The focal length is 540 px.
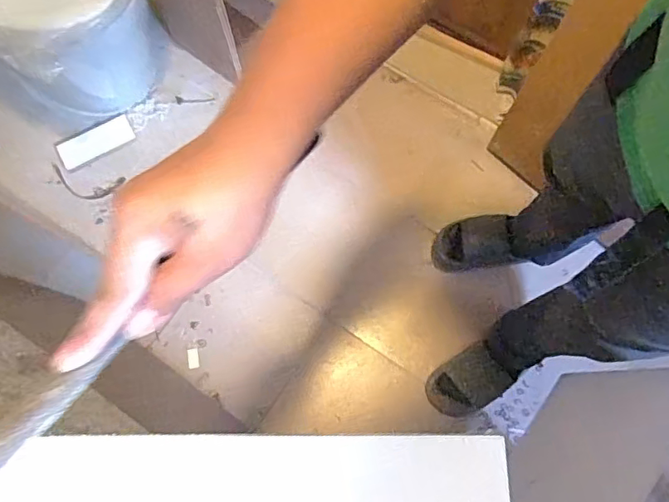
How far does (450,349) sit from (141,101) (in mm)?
969

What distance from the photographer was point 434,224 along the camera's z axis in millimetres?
1293

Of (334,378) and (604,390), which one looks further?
(334,378)

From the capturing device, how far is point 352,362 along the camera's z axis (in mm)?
1223

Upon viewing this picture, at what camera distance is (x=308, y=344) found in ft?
4.010

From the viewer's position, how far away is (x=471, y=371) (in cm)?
115.9

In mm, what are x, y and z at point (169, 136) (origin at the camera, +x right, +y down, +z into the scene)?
(-418, -290, 1368)

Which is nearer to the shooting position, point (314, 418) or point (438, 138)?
point (314, 418)

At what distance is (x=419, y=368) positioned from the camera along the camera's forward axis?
1.228 meters

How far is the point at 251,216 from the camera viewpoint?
28.9 centimetres

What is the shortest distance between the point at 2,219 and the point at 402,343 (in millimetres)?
830

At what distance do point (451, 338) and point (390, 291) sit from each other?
17.3cm

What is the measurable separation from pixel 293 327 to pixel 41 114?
0.849 m

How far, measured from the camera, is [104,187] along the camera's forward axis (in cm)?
132.5

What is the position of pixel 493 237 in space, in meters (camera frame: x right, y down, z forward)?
(0.351, -0.029, 1.200)

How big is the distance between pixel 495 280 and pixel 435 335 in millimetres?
189

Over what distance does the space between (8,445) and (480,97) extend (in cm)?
126.8

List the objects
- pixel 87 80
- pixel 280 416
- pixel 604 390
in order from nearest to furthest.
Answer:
pixel 604 390 < pixel 280 416 < pixel 87 80

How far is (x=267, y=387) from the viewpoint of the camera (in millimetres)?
1185

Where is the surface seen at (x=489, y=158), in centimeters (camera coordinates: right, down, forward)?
(37.3, -22.2, 130.9)

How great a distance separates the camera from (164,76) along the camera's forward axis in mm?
1375

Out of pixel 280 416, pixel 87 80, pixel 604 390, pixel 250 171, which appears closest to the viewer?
pixel 250 171

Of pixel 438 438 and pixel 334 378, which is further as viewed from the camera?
pixel 334 378
